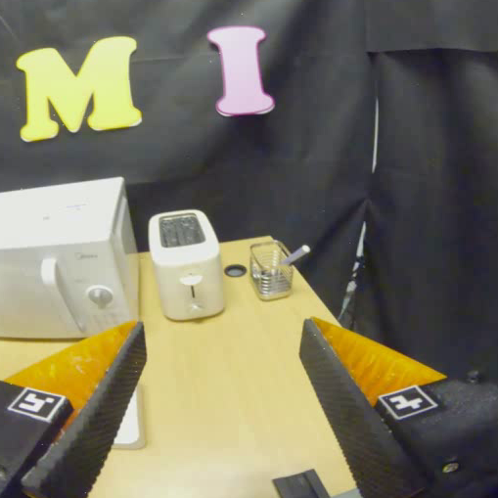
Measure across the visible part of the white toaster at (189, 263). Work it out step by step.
Real span ~ 11.5 cm
Endpoints: (154, 269), (220, 258)
Span in the image = sqrt((220 - 154)**2 + (269 - 258)**2) = 67 px
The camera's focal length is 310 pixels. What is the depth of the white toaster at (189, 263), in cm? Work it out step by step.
Distance from the camera = focal length * real span / span in the image = 310 * 11.5 / 67 = 53.2 cm
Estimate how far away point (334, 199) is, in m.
0.96
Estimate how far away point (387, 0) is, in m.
0.62
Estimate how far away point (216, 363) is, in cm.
45.4
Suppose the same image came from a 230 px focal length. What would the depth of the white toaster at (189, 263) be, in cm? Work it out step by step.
Distance from the camera = focal length * real span / span in the image = 230 * 11.5 / 67 = 39.5 cm
